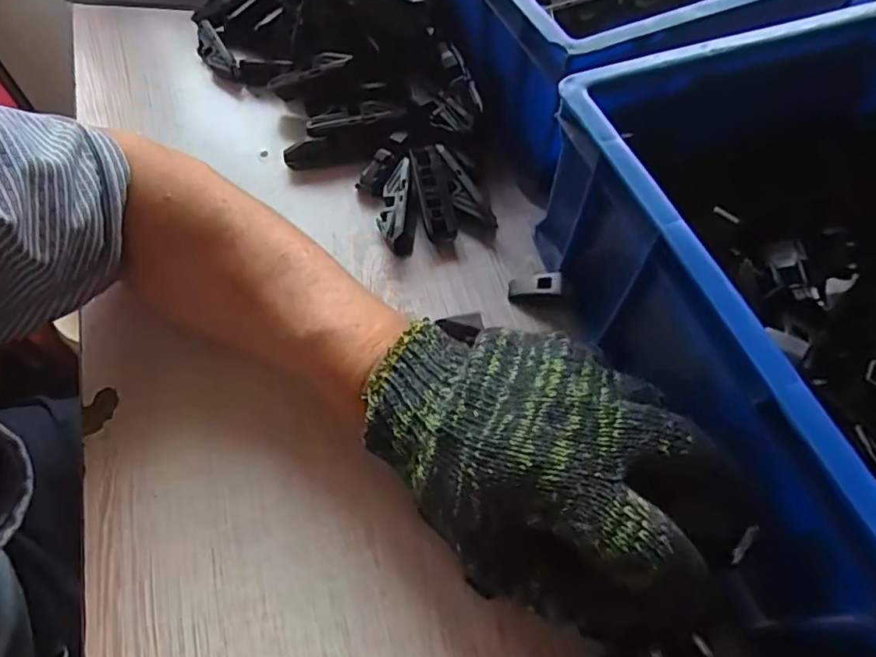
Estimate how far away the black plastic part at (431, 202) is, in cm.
40.0
